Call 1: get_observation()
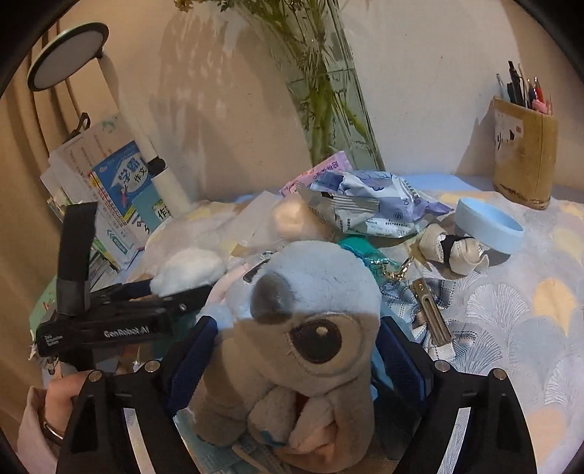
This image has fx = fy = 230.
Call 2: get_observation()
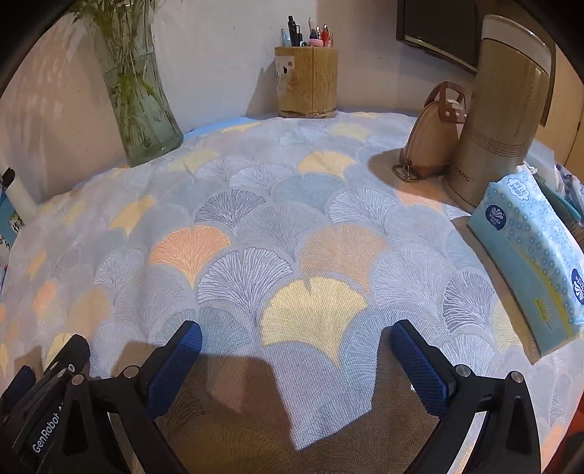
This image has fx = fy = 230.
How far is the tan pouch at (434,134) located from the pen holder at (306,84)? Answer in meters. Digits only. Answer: 0.19
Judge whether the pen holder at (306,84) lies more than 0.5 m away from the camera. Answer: No.
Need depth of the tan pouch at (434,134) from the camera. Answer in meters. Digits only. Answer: 0.16
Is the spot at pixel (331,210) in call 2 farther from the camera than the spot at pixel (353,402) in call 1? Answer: Yes.
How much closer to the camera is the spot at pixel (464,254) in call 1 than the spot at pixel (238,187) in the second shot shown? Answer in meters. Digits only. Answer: 0.06
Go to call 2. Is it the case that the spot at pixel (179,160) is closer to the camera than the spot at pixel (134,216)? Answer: No.
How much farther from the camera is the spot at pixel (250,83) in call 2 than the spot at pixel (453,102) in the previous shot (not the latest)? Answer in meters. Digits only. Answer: 0.11
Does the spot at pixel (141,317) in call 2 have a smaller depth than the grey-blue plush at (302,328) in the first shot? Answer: No.
